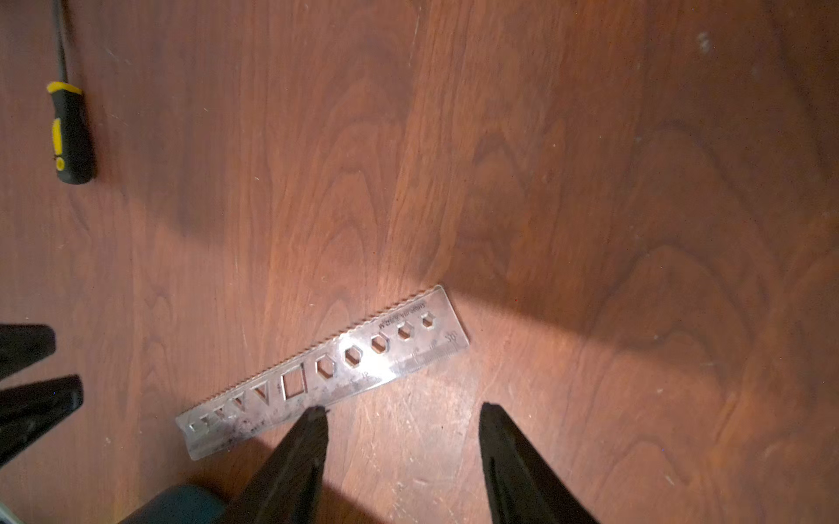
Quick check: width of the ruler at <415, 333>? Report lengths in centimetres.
3 centimetres
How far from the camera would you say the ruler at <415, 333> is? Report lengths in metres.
0.14 metres
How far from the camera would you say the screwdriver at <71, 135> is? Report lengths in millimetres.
192 millimetres
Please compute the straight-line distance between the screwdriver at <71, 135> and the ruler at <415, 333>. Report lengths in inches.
10 inches
